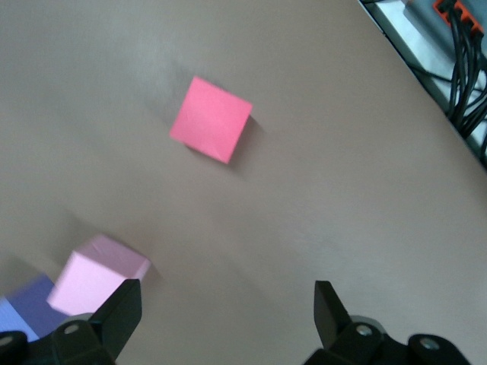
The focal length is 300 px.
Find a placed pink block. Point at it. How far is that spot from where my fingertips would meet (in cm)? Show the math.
Where the fingertips would meet: at (227, 297), depth ≈ 16.4 cm
Placed pink block: at (211, 118), depth ≈ 27.0 cm
Ahead = object depth − fingertip depth = 27.0 − 16.4 = 10.6 cm
Right of the fingertips ≈ -2.1 cm
Down from the fingertips ≈ -12.4 cm
Straight-line distance = √(ahead² + right² + down²) = √(10.6² + (-2.1)² + (-12.4)²) = 16.4 cm
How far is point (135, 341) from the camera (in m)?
0.357
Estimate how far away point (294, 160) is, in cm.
34.1
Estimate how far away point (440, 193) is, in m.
0.358
